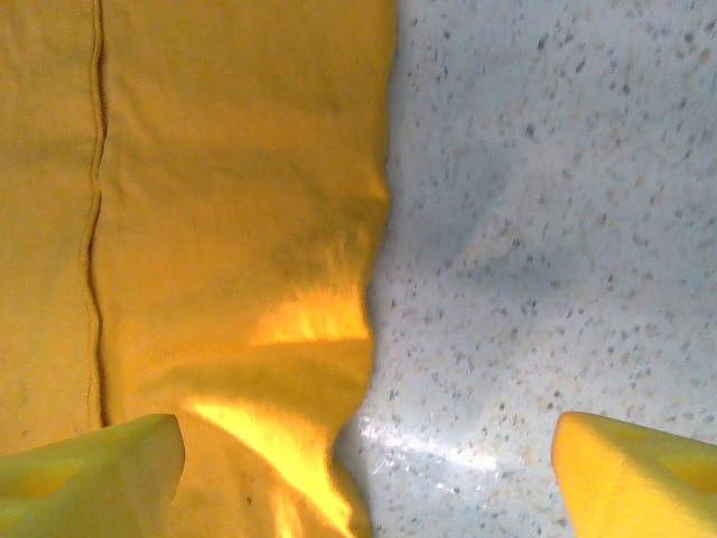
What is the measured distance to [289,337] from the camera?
0.182 m

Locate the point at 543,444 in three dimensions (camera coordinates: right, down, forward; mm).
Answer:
(71, 66, 168)

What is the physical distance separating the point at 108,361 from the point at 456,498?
165mm

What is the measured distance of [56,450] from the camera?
7.4 centimetres

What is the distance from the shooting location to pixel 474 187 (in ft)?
0.549

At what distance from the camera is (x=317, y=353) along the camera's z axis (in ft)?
0.589

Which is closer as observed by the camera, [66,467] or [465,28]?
[66,467]

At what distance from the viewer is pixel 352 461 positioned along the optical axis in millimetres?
185

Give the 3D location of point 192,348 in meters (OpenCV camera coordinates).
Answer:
(-0.074, 0.033, 0.192)

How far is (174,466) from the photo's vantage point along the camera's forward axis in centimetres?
9.0

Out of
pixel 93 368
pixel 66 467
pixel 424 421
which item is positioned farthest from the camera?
pixel 93 368

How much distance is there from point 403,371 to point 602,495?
0.105 m

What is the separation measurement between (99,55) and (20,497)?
7.56 inches

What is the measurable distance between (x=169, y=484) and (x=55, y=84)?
195 mm

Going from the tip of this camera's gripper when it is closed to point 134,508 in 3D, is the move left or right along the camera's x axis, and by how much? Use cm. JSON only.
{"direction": "left", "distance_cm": 4.1}

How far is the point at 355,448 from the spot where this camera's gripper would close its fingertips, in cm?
10.0

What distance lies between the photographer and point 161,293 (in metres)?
0.192

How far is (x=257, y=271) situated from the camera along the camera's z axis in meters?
0.182

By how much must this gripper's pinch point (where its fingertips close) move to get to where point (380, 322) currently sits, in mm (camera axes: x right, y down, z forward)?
(7, -15, 86)

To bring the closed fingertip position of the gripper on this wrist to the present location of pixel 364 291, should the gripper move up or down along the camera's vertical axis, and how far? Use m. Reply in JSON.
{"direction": "up", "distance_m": 0.027}

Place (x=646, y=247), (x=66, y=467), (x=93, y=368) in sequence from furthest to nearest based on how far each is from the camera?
(x=93, y=368)
(x=646, y=247)
(x=66, y=467)

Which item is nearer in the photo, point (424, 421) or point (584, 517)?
point (584, 517)

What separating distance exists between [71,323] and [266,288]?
3.88 inches

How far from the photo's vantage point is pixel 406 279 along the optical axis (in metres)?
0.175

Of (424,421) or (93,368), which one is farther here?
(93,368)

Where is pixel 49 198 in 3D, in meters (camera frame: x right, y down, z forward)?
(-0.144, -0.035, 0.201)
